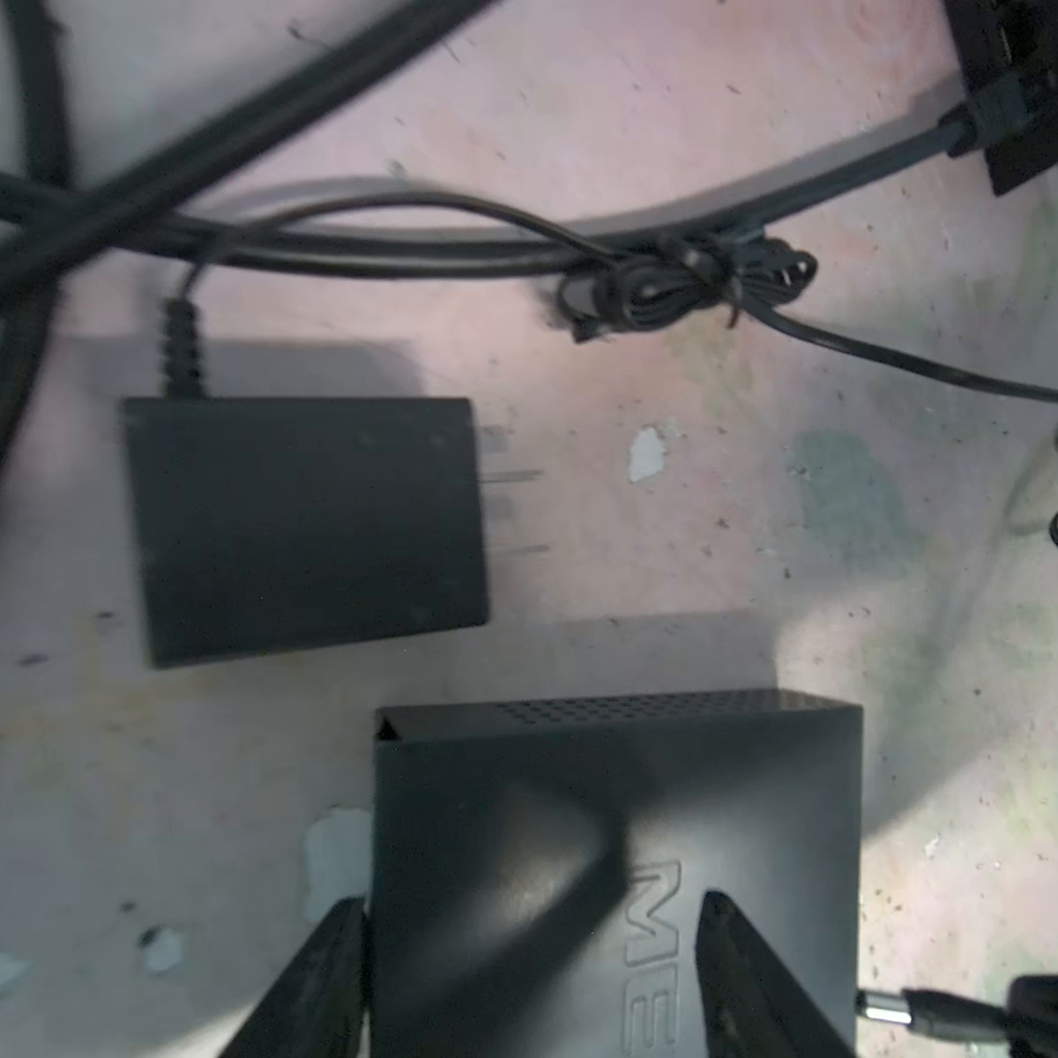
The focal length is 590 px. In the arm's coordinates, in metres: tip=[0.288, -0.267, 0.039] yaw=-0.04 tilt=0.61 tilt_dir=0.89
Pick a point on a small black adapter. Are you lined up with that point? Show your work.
Small black adapter: pixel (307, 504)
Where the gripper would land if it went straight down: (520, 911)
Offset right in the image: about -0.031 m
Offset up in the image: about 0.061 m
Image right, in the arm's axes = (cos(yaw), sin(yaw)) = (cos(-0.04), sin(-0.04)) = (0.999, -0.040)
Image up, in the arm's axes = (-sin(yaw), cos(yaw)) = (0.040, 0.999)
Move = offset right * image right + offset up * image up = -0.031 * (0.999, -0.040) + 0.061 * (0.040, 0.999) = (-0.029, 0.062) m
Target = tip + move = (0.288, -0.267) + (-0.029, 0.062) = (0.259, -0.205) m
Length of the move = sqrt((-0.029)^2 + 0.062^2) = 0.068 m
Lined up (within 0.02 m)? 0.068 >= 0.02, so no
